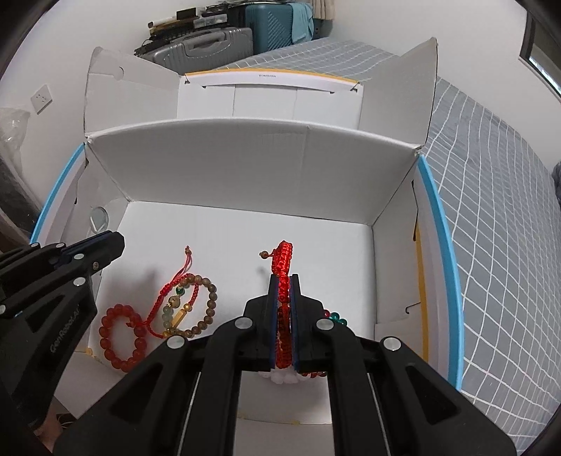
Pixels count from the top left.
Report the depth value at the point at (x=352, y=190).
Estimated at 19.5 cm.
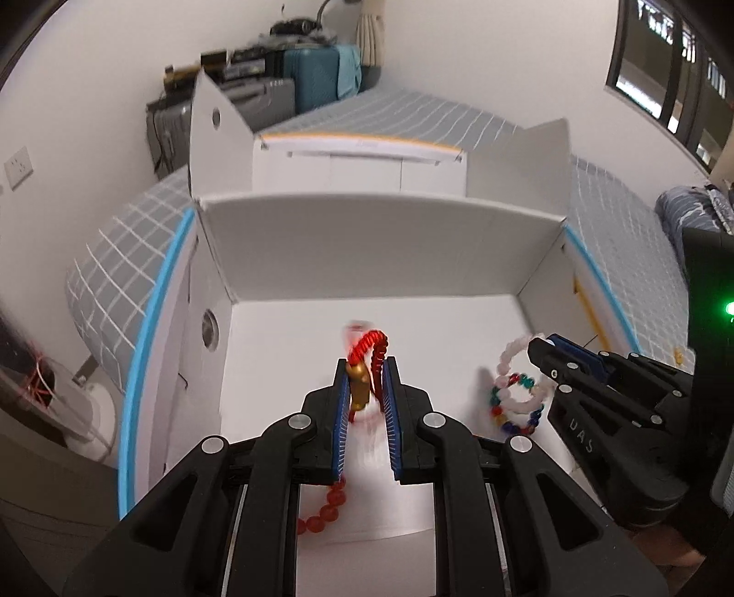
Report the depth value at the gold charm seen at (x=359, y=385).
Estimated at 11.4 cm.
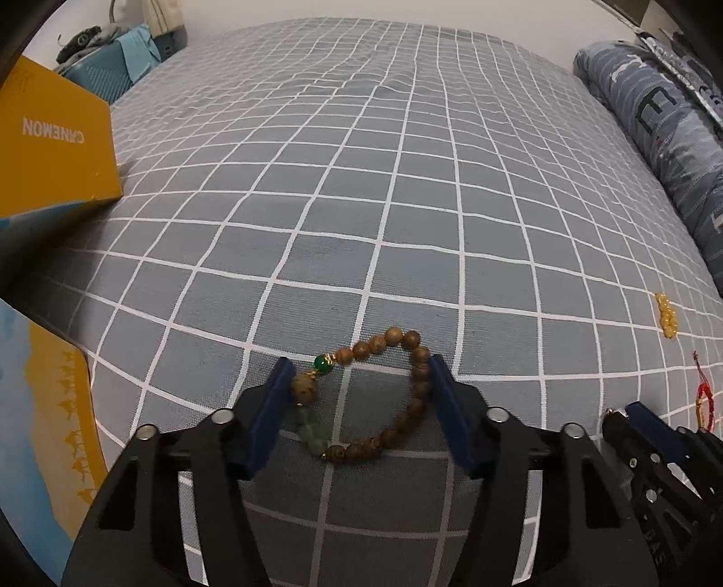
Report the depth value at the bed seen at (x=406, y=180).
Estimated at 19.0 cm.
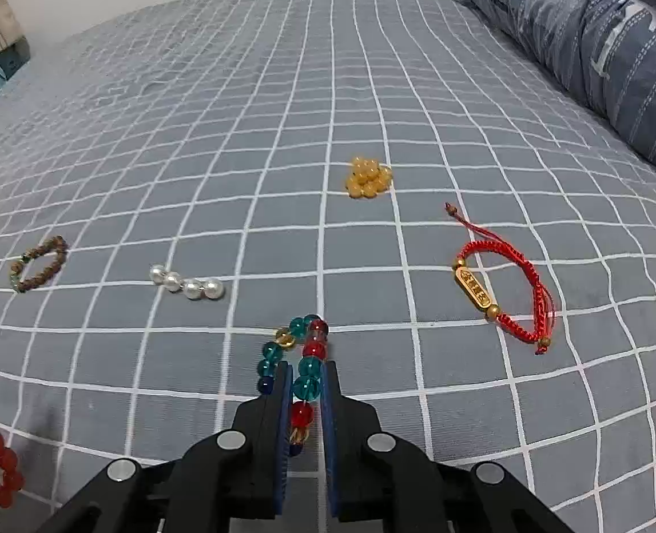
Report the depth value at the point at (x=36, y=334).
Estimated at 17.6 cm.
